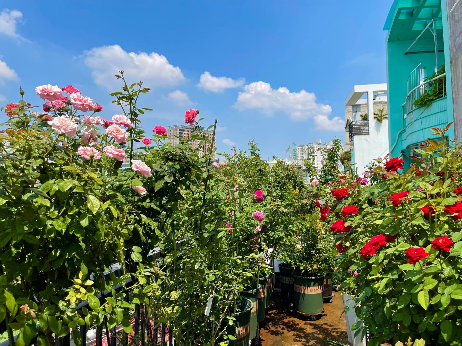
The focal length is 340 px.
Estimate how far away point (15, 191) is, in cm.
102.6
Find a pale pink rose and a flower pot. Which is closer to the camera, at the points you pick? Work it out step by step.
Pale pink rose: pixel (63, 126), depth ≈ 118.5 cm
Flower pot: pixel (254, 308), depth ≈ 223.3 cm
Depths: 118.5 < 223.3
Closer to the camera: pale pink rose
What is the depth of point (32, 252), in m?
1.089
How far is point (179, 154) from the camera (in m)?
1.419
